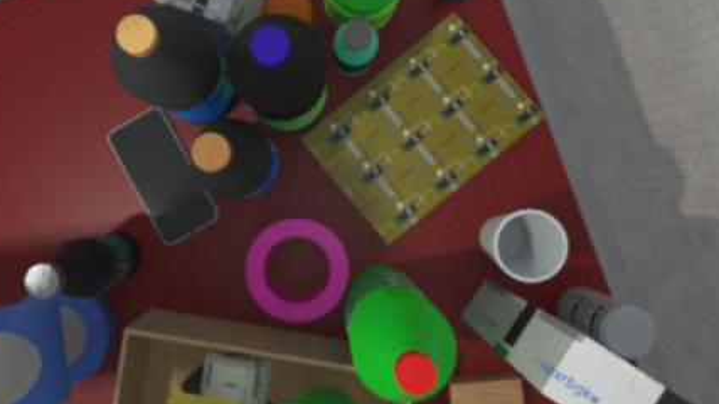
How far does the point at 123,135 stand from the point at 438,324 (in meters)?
0.45

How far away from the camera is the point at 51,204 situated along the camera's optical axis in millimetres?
820

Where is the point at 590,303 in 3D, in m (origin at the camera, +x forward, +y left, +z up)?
(0.774, -0.235, -0.104)

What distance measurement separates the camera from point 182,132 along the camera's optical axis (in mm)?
828

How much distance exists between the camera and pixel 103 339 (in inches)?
31.24

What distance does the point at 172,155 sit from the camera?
2.688 feet

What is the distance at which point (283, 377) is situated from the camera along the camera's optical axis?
0.84 m

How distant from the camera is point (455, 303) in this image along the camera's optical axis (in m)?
0.85

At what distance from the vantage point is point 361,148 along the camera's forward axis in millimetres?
829

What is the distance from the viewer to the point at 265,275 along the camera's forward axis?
0.81 m

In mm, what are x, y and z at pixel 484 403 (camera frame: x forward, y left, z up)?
(825, -135, -223)

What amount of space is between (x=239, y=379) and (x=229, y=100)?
1.009ft

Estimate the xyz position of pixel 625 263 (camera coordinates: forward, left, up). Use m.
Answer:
(1.554, -0.545, -0.124)

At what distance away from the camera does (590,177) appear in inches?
60.88
